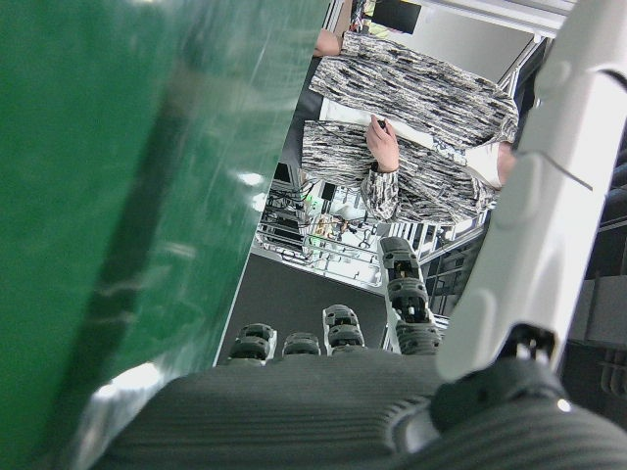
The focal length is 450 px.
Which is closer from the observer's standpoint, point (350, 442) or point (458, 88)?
point (350, 442)

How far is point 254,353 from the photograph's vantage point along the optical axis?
0.613 ft

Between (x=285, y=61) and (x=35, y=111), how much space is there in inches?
6.69

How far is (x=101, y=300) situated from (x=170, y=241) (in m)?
0.036

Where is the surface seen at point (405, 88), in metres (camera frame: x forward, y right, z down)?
(1.290, 0.256, -0.426)

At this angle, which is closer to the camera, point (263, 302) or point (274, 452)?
point (274, 452)

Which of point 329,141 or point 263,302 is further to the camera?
point 329,141

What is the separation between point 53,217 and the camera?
0.079 meters

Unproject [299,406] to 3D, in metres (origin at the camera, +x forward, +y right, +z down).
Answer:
(0.090, -0.003, 0.034)

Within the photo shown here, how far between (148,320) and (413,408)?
86 mm

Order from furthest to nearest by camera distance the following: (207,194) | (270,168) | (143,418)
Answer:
1. (270,168)
2. (207,194)
3. (143,418)

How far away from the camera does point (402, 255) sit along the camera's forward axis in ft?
0.683

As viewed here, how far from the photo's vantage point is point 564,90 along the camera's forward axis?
0.083 meters

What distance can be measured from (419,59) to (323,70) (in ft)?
0.925

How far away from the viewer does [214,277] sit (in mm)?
211

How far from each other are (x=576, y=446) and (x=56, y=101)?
9.6 centimetres

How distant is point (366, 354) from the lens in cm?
11.4

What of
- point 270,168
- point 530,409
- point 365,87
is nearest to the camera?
point 530,409

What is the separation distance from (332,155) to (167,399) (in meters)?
1.247

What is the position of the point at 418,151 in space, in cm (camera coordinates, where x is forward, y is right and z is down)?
(130.4, 29.8, -25.0)

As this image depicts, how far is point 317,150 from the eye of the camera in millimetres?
1306

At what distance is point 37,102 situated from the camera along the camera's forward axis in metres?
0.068

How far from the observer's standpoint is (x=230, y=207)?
201 mm
